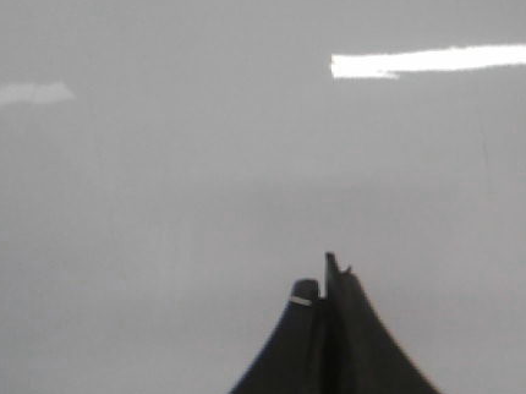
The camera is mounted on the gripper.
lateral correction for the bare whiteboard at (154,154): left
fingertips to the bare whiteboard at (154,154) along approach axis (mm): 238
